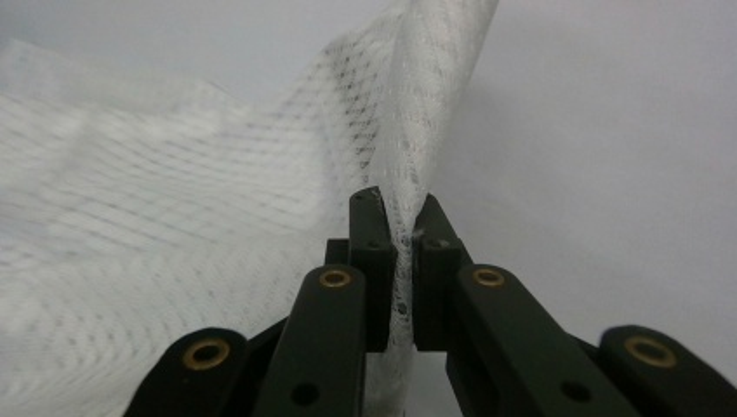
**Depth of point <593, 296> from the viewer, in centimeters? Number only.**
12.6

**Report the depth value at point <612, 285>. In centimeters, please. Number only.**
12.6

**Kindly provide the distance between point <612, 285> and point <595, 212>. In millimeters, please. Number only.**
27

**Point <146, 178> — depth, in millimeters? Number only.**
175

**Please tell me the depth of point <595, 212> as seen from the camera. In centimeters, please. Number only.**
13.8

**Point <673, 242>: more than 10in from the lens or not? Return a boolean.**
False

